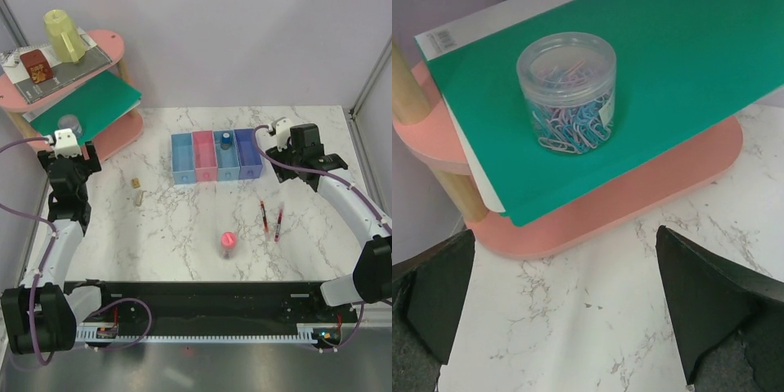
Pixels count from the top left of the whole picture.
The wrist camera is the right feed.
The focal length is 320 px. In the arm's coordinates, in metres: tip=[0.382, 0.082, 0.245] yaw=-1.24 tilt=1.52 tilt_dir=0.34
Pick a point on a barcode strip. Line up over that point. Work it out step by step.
Barcode strip: at (444, 38)
Going straight down, the gripper lands at: (586, 345)
Gap right in the picture ≈ -0.116 m
Gap up in the picture ≈ 0.226 m
Picture right, in the arm's axes = (cos(yaw), sin(yaw)) = (cos(-1.24), sin(-1.24)) = (0.325, -0.946)
Picture up, in the arm's axes = (-sin(yaw), cos(yaw)) = (0.946, 0.325)
Move = gap right × picture right + gap up × picture up = -0.116 × (0.325, -0.946) + 0.226 × (0.946, 0.325) = (0.176, 0.183) m
New position = tip + move = (0.382, 0.082) + (0.176, 0.183) = (0.558, 0.265) m
Distance to move = √(0.176² + 0.183²) = 0.254 m
Lined up before moving (within 0.02 m)? 0.254 ≥ 0.02, so no
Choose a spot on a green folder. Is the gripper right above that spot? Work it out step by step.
Green folder: at (669, 82)
Going straight down, the gripper lands at: (586, 345)
Gap right in the picture ≈ 0.078 m
Gap up in the picture ≈ 0.140 m
Picture right, in the arm's axes = (cos(yaw), sin(yaw)) = (cos(-1.24), sin(-1.24)) = (0.325, -0.946)
Picture up, in the arm's axes = (-sin(yaw), cos(yaw)) = (0.946, 0.325)
Move = gap right × picture right + gap up × picture up = 0.078 × (0.325, -0.946) + 0.140 × (0.946, 0.325) = (0.158, -0.028) m
New position = tip + move = (0.382, 0.082) + (0.158, -0.028) = (0.540, 0.054) m
Distance to move = √(0.158² + (-0.028)²) = 0.160 m
Lined up (within 0.02 m)? 0.160 ≥ 0.02, so no
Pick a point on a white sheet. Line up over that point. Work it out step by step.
White sheet: at (490, 20)
Going straight down, the gripper lands at: (586, 345)
Gap right in the picture ≈ -0.075 m
Gap up in the picture ≈ 0.252 m
Picture right, in the arm's axes = (cos(yaw), sin(yaw)) = (cos(-1.24), sin(-1.24)) = (0.325, -0.946)
Picture up, in the arm's axes = (-sin(yaw), cos(yaw)) = (0.946, 0.325)
Move = gap right × picture right + gap up × picture up = -0.075 × (0.325, -0.946) + 0.252 × (0.946, 0.325) = (0.214, 0.153) m
New position = tip + move = (0.382, 0.082) + (0.214, 0.153) = (0.596, 0.235) m
Distance to move = √(0.214² + 0.153²) = 0.263 m
Lined up before moving (within 0.02 m)? 0.263 ≥ 0.02, so no
